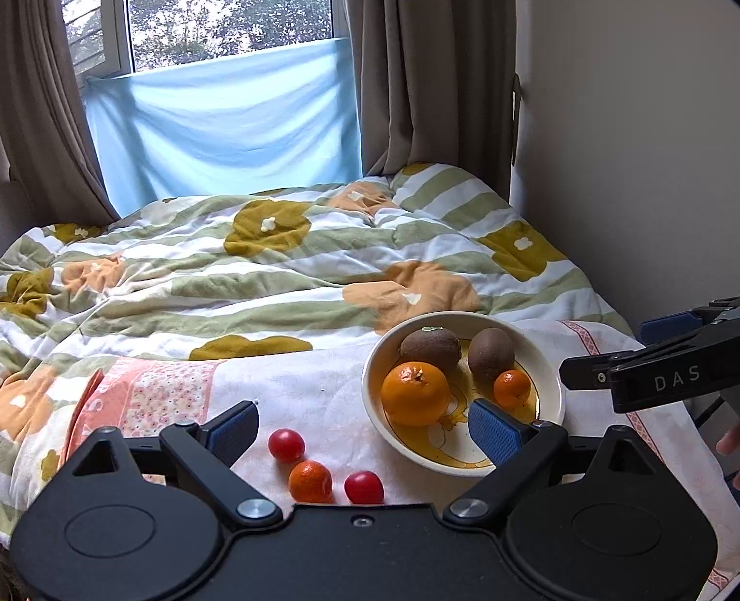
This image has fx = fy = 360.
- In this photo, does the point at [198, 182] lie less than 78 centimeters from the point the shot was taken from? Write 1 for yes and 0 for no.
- 0
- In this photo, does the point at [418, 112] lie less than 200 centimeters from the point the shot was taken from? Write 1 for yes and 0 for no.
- 1
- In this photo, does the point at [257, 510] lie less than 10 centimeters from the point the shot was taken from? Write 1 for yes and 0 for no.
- 1
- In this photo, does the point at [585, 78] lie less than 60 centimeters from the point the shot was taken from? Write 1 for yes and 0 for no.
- 0
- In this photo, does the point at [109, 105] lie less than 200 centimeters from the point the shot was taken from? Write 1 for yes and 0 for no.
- 1
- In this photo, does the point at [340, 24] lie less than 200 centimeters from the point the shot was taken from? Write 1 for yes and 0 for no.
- 1
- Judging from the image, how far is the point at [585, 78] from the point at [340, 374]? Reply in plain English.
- Looks like 111.5 centimeters.
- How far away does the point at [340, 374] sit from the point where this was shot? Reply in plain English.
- Approximately 38.3 centimeters.
